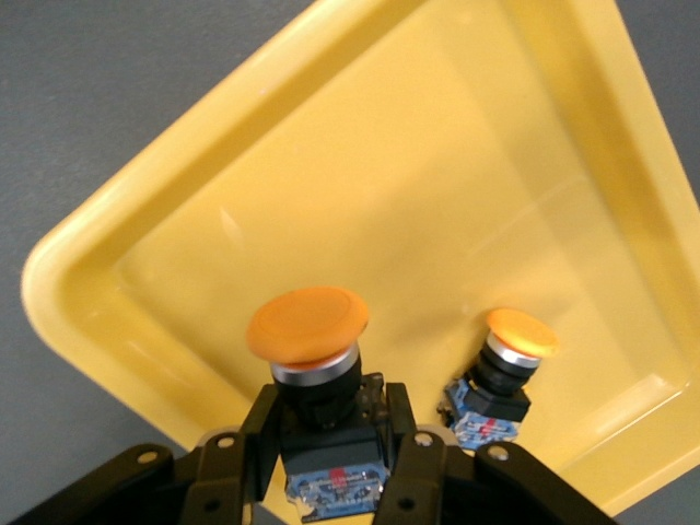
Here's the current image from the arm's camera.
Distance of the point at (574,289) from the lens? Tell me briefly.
Close to 23.6 centimetres.
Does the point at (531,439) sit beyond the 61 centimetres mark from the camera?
nope
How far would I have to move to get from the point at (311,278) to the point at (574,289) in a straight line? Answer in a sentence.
The distance is about 14.7 centimetres.
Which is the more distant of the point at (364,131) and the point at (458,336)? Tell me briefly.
The point at (458,336), by depth.
